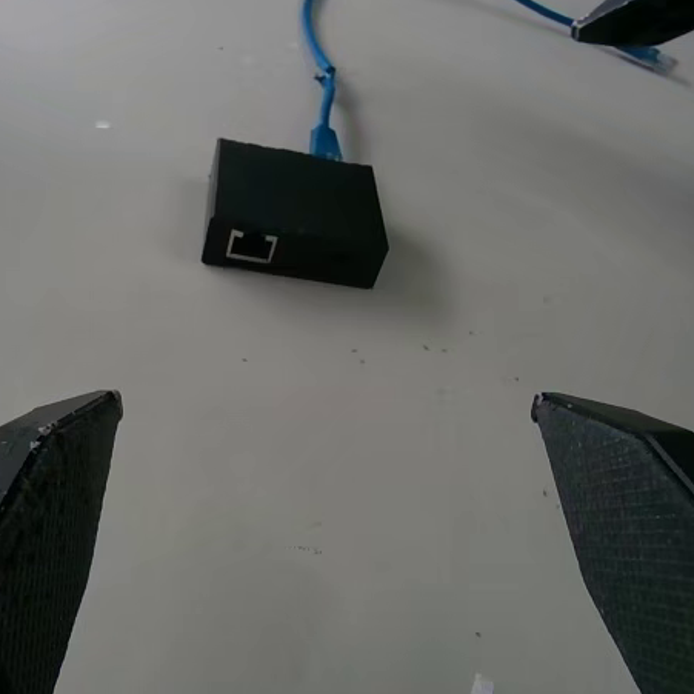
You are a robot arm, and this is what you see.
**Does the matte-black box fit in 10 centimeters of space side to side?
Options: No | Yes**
Yes

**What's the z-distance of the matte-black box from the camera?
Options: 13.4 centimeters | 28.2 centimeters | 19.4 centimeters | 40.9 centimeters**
19.4 centimeters

